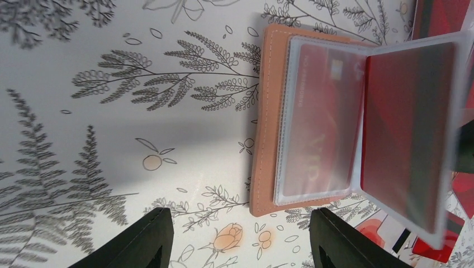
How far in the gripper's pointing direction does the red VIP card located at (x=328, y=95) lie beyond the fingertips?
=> Looks like 6.4 centimeters.
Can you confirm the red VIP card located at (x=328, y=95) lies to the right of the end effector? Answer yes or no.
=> yes
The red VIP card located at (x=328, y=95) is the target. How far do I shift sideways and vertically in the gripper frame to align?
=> It's 4.9 centimeters to the right and 3.3 centimeters up.
